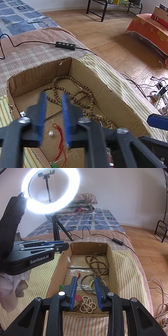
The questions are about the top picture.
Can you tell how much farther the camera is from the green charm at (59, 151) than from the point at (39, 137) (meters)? 0.134
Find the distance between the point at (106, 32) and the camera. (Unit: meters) 1.387
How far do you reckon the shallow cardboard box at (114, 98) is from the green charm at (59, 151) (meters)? 0.145
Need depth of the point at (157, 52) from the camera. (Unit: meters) 1.386
